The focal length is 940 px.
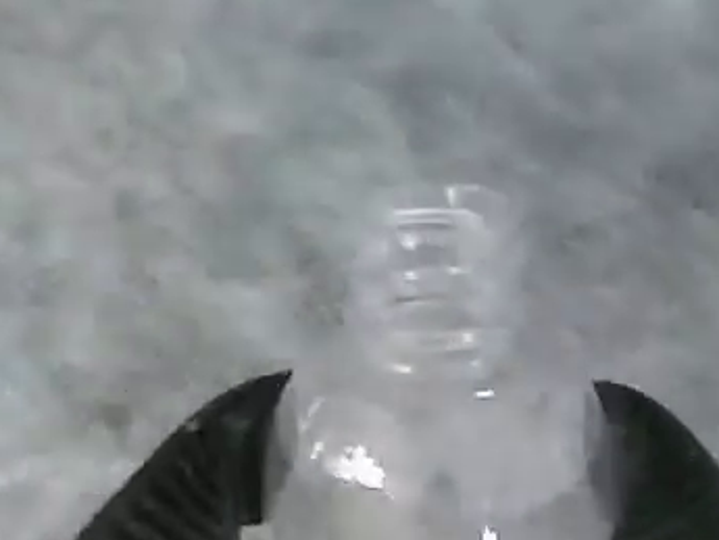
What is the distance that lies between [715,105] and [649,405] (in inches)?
1.68

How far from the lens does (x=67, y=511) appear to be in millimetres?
153

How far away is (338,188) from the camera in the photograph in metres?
0.132

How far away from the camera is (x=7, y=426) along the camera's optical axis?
0.149 meters

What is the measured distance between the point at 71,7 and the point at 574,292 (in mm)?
78

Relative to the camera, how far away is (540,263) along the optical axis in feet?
0.439

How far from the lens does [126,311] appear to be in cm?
14.1

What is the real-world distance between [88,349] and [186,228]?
24 millimetres

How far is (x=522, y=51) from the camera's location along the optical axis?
0.404 feet

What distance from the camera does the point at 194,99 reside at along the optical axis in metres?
0.129

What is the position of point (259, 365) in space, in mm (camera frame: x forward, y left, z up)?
(143, 15, -14)

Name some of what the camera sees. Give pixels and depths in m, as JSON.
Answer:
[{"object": "uncapped bottle", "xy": [432, 282], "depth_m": 0.132}]

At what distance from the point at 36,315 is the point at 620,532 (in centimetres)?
8.8

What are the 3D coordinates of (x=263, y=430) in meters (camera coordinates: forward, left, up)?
(0.123, 0.012, -0.020)

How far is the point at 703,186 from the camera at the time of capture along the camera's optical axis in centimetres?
12.8
